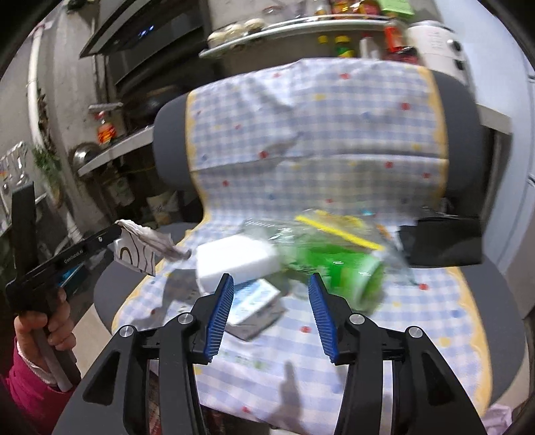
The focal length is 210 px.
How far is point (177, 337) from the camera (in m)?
0.06
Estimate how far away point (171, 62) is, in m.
0.75
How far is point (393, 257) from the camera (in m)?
0.31
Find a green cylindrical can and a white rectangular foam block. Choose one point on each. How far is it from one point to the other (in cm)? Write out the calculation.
Green cylindrical can: at (338, 268), depth ≈ 22.5 cm
White rectangular foam block: at (234, 261), depth ≈ 23.5 cm
Difference across the image ≈ 11.9 cm
Depth difference = 23.5 - 22.5 = 1.0 cm
Total distance = √(difference across the image² + depth difference²) = √(11.9² + 1.0²) = 11.9 cm
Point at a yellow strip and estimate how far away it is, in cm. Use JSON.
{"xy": [334, 231], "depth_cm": 23.0}
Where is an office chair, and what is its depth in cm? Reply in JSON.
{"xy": [174, 134], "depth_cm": 47.2}
